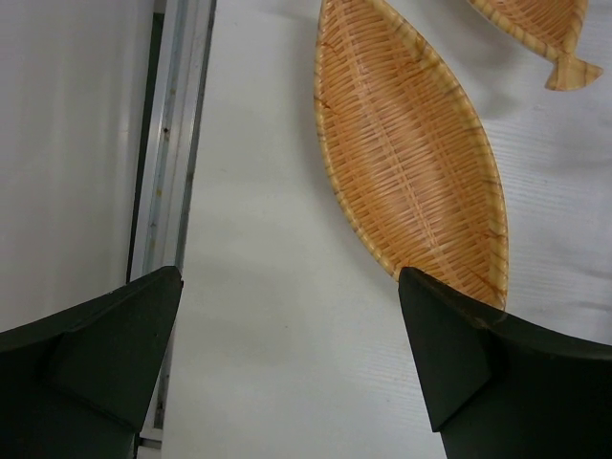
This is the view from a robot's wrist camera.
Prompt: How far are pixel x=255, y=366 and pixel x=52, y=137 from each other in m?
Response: I get 0.247 m.

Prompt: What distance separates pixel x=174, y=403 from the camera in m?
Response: The depth is 0.299 m.

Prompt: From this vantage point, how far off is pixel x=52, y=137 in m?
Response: Estimated at 0.299 m.

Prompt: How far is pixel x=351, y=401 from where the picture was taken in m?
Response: Roughly 0.294 m from the viewpoint.

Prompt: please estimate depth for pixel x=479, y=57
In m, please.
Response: I'd estimate 0.272 m.

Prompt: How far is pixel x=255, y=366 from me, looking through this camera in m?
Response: Estimated at 0.295 m.

